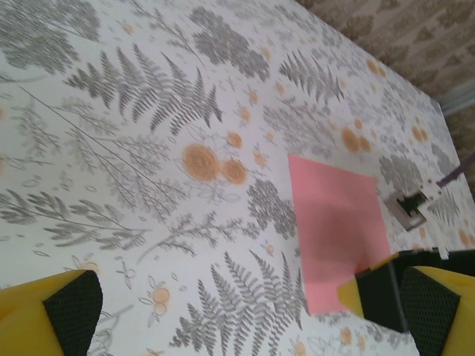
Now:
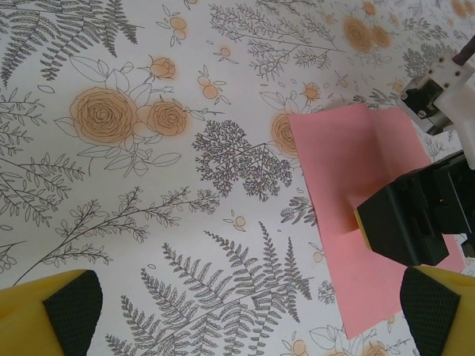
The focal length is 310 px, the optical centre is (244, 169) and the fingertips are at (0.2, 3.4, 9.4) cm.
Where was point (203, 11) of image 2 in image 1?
[260, 109]
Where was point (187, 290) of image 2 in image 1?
[236, 287]
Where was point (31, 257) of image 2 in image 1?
[153, 241]
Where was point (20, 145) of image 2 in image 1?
[155, 171]
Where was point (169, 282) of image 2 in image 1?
[226, 278]
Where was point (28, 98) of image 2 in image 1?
[162, 143]
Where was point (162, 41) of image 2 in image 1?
[235, 123]
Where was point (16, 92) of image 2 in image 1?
[156, 138]
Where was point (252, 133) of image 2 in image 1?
[282, 192]
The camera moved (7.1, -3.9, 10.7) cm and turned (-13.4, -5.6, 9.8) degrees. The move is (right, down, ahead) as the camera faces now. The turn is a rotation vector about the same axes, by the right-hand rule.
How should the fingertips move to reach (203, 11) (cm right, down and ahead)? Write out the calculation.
Match in image 1: (260, 109)
Lens distortion: small
With the camera's turn undone = (260, 109) rotated by (13.4, 5.6, -9.8) degrees = (275, 23)
Disparity in x = 275 − 203 = 72 px
Pixels from centre = 275 − 244 = 31 px
Depth = (focal length × move right − pixels from centre × move ahead) / disparity = (310 × 7.1 − 31 × 10.7) / 72 = (2201 − 331.7) / 72 = 1869.3 / 72 = 26.0 cm
Right of the camera ≈ -3.4 cm
Down from the camera ≈ -13.4 cm
Offset = (right, down, depth) − fingertips = (-3.4, -13.4, 26.0) − (0.2, 3.4, 9.4) = (-3.6, -16.8, 16.6) cm
If I closed now, would that point be between the fingertips? no
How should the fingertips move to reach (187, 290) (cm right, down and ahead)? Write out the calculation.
Match in image 1: (236, 287)
Lens distortion: small
With the camera's turn undone = (236, 287) rotated by (13.4, 5.6, -9.8) degrees = (279, 207)
Disparity in x = 279 − 187 = 92 px
Pixels from centre = 279 − 244 = 35 px
Depth = (focal length × move right − pixels from centre × move ahead) / disparity = (310 × 7.1 − 35 × 10.7) / 92 = (2201 − 374.5) / 92 = 1826.5 / 92 = 19.9 cm
Right of the camera = (x − centre x) × depth / focal length = (187 − 244) × 19.9 / 310 = -3.7 cm
Down from the camera = (y − centre y) × depth / focal length = (290 − 169) × 19.9 / 310 = 7.8 cm
Offset = (right, down, depth) − fingertips = (-3.7, 7.8, 19.9) − (0.2, 3.4, 9.4) = (-3.9, 4.4, 10.5) cm
If I closed now, would that point be between the fingertips? no
